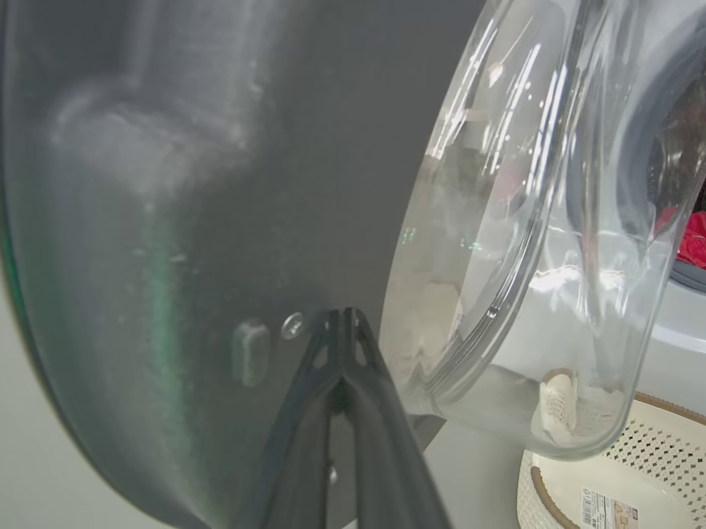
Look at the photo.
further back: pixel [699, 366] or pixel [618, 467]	Pixel [618, 467].
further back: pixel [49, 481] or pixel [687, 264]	Pixel [49, 481].
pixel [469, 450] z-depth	54.3 cm.
